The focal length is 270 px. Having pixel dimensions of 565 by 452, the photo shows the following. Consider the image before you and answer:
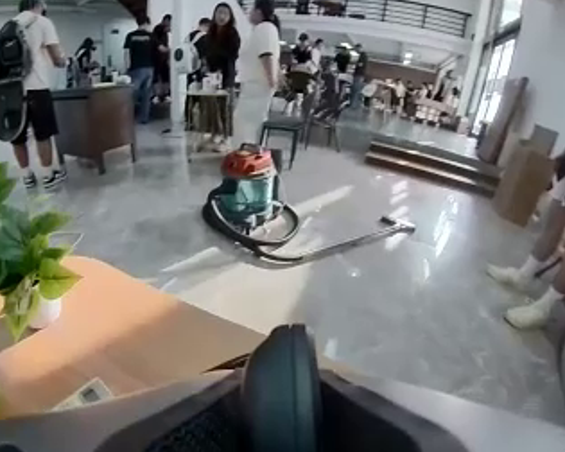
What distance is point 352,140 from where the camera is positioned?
374.4 cm

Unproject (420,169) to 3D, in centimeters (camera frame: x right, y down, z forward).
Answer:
(163.9, -68.0, 299.9)

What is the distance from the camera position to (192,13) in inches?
149.10

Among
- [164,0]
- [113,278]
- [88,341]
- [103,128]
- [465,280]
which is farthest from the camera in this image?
[164,0]

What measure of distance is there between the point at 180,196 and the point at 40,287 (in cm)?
169.9

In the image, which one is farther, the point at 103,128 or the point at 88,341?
the point at 103,128

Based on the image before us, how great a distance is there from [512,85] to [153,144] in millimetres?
4855

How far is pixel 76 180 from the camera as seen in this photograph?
2.06 m

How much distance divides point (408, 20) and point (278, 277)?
4828mm

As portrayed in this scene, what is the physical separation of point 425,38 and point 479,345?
4793mm

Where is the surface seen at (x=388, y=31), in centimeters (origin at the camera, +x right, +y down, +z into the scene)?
(176.2, -326.6, 383.8)

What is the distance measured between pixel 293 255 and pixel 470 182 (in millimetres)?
2706

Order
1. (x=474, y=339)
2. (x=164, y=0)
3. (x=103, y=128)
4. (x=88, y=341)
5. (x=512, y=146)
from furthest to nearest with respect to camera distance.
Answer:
(x=164, y=0) → (x=512, y=146) → (x=103, y=128) → (x=474, y=339) → (x=88, y=341)

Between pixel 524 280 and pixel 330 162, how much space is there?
2.21 metres

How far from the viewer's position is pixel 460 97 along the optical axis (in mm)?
3933

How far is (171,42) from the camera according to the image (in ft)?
12.73

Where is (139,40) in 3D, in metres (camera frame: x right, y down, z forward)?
(-2.268, -2.974, 3.558)

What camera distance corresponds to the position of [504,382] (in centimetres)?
80.4

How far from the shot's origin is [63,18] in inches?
129.85

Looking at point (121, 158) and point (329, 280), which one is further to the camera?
point (121, 158)

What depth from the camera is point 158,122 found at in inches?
172.30

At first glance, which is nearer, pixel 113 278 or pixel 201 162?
pixel 113 278

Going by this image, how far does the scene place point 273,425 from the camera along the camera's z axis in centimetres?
7.5
